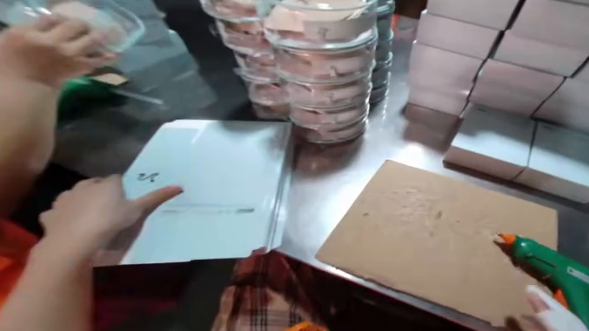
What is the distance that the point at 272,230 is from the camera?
439mm

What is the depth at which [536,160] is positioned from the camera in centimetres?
36.7

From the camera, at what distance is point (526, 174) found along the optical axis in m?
0.375

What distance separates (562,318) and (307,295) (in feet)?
1.427

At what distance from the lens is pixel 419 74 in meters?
0.514

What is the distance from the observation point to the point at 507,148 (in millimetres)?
396

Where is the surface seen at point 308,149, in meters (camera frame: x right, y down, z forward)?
(0.030, -0.046, 0.623)

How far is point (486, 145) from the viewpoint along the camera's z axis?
41.0 cm

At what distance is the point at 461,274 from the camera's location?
343 millimetres

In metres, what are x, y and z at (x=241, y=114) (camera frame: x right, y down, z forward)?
(-0.110, -0.154, 0.701)

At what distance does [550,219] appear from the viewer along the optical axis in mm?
357

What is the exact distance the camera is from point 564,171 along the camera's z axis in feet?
1.122

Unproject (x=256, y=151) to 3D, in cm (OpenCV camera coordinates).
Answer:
(-5.8, -3.1, 51.2)
